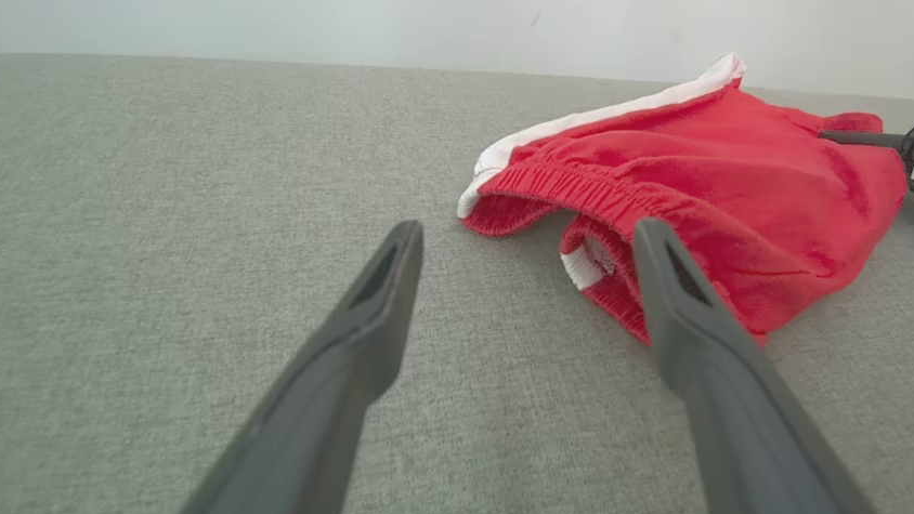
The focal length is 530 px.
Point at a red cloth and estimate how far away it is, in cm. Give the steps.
Pixel: (779, 200)
Opposite edges: (584, 113), (843, 284)
Size in the image = sqrt((843 - 584)^2 + (284 - 113)^2) = 310 px
True size: about 13.1 cm
Depth = focal length * true size / size in the image = 530 * 13.1 / 310 = 22.4 cm
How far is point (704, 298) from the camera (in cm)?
8.5
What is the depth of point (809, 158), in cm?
26.3
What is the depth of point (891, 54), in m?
0.674
